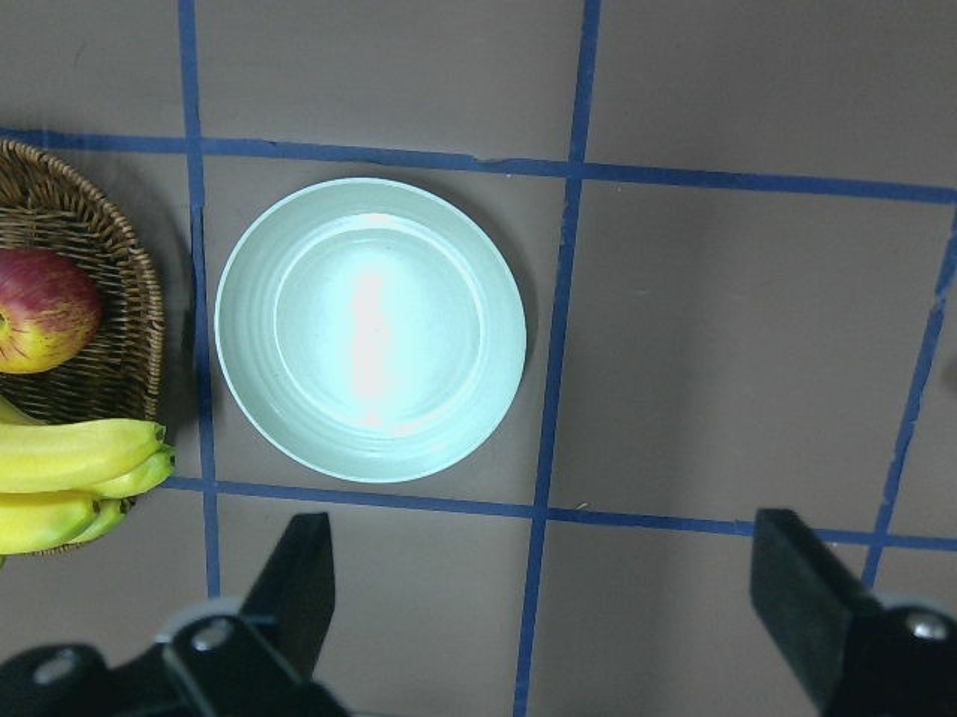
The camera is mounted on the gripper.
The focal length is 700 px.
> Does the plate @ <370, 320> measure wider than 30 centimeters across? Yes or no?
No.
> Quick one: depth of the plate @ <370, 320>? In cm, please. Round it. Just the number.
45
